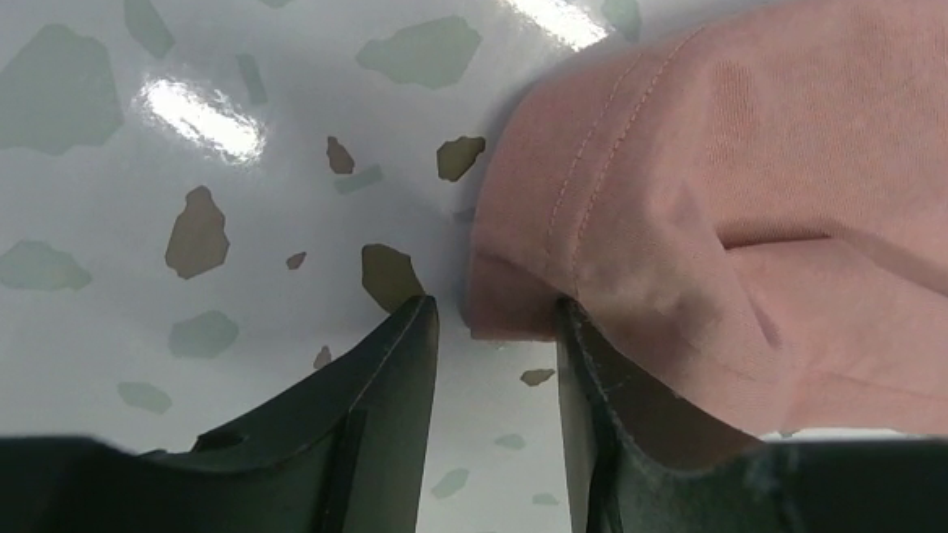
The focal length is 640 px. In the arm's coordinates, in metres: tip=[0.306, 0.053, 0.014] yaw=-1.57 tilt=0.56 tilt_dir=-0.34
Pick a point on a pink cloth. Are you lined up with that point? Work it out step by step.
Pink cloth: at (784, 195)
Spot straight below the gripper: (494, 309)
Gap right in the picture ≈ 0.073 m
Gap up in the picture ≈ 0.023 m
Picture right, in the arm's axes = (cos(yaw), sin(yaw)) = (cos(-1.57), sin(-1.57)) = (0.001, -1.000)
Picture up, in the arm's axes = (-sin(yaw), cos(yaw)) = (1.000, 0.001)
Move = gap right × picture right + gap up × picture up = 0.073 × (0.001, -1.000) + 0.023 × (1.000, 0.001) = (0.023, -0.073) m
New position = tip + move = (0.306, 0.053) + (0.023, -0.073) = (0.329, -0.020) m
Length of the move = √(0.023² + (-0.073)²) = 0.077 m
Lined up (within 0.02 m)? 0.077 ≥ 0.02, so no
